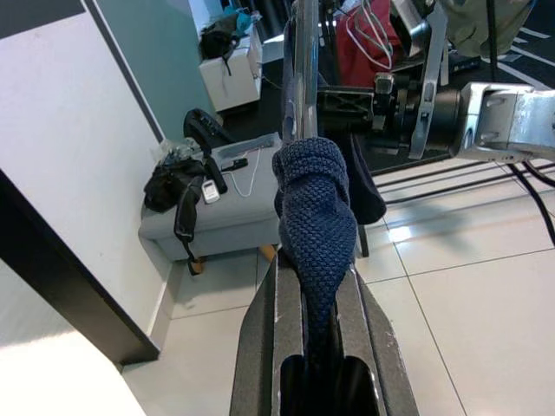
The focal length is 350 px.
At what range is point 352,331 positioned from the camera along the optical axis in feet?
0.22

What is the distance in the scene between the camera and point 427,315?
42.65 inches

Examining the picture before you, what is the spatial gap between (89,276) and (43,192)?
9.72 inches

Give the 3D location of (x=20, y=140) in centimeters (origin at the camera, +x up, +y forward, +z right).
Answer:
(15.9, 84.6, -63.0)

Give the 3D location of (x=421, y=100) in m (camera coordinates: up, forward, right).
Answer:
(0.086, 0.285, 0.115)

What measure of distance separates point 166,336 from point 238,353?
1.25 metres

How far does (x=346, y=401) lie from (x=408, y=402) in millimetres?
12

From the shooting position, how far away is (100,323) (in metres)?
1.01

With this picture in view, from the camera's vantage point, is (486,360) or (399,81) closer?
(399,81)

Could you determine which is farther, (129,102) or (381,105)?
(129,102)

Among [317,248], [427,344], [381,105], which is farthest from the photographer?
[427,344]

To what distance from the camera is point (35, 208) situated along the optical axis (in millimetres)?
845

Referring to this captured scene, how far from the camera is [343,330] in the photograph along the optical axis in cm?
6.8

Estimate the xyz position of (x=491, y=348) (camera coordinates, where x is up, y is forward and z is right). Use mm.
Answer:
(-394, 960, 583)

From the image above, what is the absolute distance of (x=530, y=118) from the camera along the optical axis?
272 millimetres

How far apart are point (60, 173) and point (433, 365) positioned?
44.90 inches

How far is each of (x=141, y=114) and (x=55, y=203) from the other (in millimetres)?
626

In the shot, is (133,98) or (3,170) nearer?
(3,170)

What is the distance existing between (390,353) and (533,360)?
112.8 cm

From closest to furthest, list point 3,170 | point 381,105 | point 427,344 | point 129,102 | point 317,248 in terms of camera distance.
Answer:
point 317,248 → point 381,105 → point 3,170 → point 427,344 → point 129,102

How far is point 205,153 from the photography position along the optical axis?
1.42 metres

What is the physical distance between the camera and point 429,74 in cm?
28.6

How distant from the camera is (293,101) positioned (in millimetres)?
122
